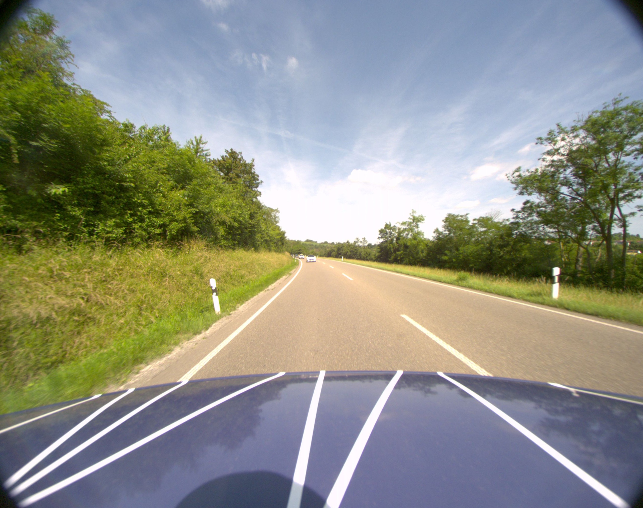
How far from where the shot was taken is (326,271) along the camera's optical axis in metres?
20.9

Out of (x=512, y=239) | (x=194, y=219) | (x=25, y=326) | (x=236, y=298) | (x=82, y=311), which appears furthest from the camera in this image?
(x=512, y=239)

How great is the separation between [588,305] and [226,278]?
685 inches

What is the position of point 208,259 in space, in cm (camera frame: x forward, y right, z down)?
(1258, -614, 32)

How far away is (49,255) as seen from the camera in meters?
6.16

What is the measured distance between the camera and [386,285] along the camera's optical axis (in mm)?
11451

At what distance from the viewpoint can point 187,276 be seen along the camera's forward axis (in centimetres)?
933

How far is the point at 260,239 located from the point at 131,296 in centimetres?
2241

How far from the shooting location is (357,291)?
32.0 ft

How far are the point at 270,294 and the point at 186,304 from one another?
332 centimetres

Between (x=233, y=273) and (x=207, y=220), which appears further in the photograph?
(x=207, y=220)

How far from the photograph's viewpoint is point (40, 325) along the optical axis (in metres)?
3.89

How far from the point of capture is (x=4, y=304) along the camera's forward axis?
418cm

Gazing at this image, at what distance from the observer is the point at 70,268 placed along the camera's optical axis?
5774 millimetres

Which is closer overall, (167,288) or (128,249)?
(167,288)

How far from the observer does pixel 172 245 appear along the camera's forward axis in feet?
38.5

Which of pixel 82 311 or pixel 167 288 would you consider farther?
pixel 167 288

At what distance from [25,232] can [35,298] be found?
8.36 ft

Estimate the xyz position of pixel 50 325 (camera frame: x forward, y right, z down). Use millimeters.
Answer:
(4213, -4948, 1306)

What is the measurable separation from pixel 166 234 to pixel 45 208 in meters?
4.61

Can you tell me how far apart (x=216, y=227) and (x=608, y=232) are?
3314 cm

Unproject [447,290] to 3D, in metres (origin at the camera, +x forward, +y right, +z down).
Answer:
(9.90, 5.51, 1.58)

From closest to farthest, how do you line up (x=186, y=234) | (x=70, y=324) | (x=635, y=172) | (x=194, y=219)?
(x=70, y=324)
(x=186, y=234)
(x=194, y=219)
(x=635, y=172)
